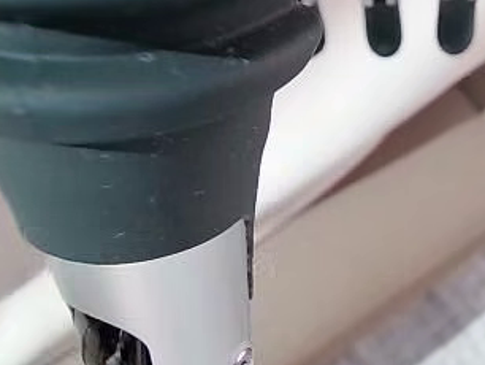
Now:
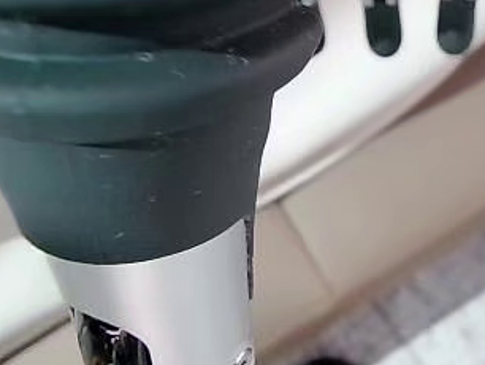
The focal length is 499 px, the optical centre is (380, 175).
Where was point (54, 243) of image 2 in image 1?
on the gripper
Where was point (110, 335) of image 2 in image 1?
on the gripper
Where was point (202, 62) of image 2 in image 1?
on the gripper
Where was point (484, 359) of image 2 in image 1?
out of view
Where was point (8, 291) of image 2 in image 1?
out of view
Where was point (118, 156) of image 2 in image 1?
on the gripper
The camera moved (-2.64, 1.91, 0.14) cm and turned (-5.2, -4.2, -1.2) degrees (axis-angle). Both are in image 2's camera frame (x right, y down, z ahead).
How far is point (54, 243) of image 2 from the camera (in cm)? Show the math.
Match in image 1: it moves with the camera, so can't triangulate
Depth by eye ≈ 5.5 cm
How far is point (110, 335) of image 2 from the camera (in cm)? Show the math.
Match in image 1: it moves with the camera, so can't triangulate
Depth by eye ≈ 6.2 cm
